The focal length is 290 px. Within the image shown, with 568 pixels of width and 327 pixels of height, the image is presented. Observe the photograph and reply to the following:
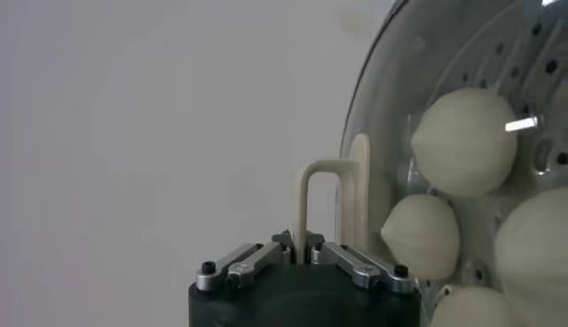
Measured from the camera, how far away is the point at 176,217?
0.457 metres

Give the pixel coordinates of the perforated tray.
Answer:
(541, 61)

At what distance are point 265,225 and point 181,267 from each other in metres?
0.144

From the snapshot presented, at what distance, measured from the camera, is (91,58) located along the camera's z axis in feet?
1.581

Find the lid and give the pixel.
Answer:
[382,107]

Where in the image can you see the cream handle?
(303, 200)

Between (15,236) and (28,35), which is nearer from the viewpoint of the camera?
(15,236)

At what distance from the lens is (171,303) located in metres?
0.440

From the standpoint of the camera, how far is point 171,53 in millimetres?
492

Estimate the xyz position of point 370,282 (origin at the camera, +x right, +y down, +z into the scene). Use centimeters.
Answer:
(4.3, 5.9, 14.6)

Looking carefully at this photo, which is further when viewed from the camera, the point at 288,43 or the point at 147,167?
the point at 288,43

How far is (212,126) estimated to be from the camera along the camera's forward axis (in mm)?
479

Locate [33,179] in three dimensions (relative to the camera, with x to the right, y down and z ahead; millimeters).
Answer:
(-394, 22, 451)

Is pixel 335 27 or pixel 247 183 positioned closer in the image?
pixel 247 183

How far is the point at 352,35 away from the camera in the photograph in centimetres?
51.8

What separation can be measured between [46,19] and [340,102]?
0.513m

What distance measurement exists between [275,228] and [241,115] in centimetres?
19.2

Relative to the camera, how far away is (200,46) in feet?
1.624

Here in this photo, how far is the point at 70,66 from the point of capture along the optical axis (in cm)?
47.7

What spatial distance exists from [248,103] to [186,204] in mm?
192
